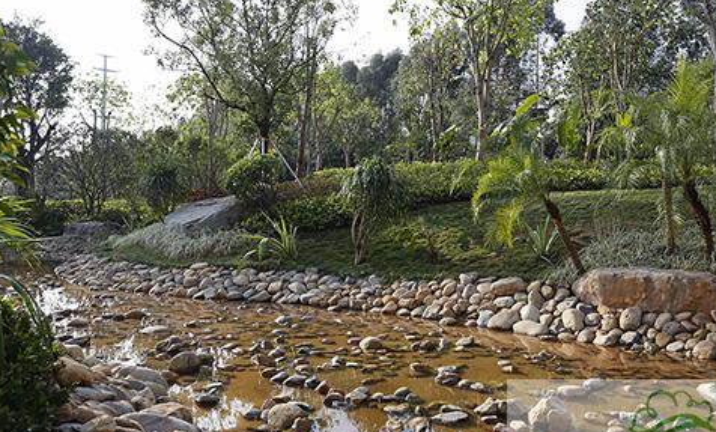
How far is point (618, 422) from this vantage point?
3.86 metres

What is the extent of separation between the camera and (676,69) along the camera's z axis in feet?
22.9

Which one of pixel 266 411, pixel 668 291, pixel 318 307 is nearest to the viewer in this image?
pixel 266 411

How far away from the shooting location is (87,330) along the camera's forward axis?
25.2 ft

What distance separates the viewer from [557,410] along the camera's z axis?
3835mm

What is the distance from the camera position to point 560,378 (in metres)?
5.17

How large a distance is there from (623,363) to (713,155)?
2555 mm

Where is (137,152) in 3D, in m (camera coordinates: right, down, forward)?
(-7.19, -2.06, 19.88)

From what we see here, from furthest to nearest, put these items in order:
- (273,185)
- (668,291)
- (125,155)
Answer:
1. (125,155)
2. (273,185)
3. (668,291)

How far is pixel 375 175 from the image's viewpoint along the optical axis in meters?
9.54

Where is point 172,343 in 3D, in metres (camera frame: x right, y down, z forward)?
(-2.01, 1.39, 6.55)

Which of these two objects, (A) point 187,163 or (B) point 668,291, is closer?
(B) point 668,291

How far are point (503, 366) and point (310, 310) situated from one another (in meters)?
3.84

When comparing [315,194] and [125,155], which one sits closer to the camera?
[315,194]

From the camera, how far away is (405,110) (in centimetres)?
2772

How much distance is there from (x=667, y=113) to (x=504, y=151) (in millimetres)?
1972

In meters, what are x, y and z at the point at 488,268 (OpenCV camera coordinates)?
(1.92, 0.77, 8.65)

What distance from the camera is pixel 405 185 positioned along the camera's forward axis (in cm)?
1010

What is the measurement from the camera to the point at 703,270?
655 cm

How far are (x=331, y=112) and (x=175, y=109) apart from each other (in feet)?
22.7

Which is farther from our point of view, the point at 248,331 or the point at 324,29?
the point at 324,29

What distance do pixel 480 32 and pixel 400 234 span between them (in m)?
6.22

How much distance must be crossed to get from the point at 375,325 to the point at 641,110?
4155 millimetres
